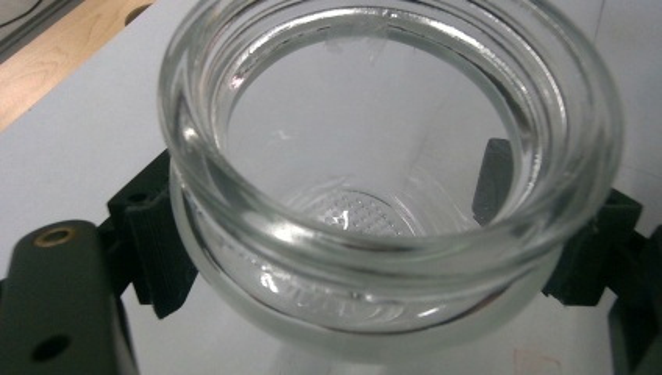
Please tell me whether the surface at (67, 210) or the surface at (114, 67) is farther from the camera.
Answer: The surface at (114, 67)
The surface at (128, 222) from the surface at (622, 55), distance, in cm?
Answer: About 37.7 centimetres
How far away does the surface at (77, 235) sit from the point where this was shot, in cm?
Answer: About 6.8 centimetres
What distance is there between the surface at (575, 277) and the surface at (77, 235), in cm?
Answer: About 10.8 centimetres
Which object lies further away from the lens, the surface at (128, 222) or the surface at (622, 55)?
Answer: The surface at (622, 55)
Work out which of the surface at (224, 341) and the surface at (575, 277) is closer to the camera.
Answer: The surface at (575, 277)
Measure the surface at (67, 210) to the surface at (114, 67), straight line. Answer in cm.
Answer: About 13.1 centimetres
